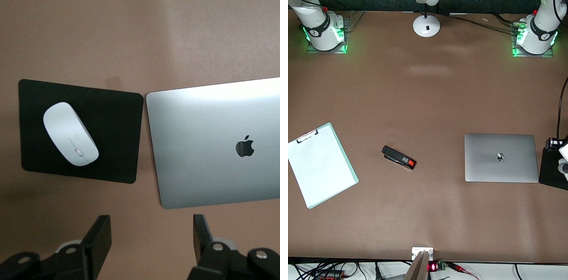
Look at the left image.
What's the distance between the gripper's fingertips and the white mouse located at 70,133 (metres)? around 0.263 m
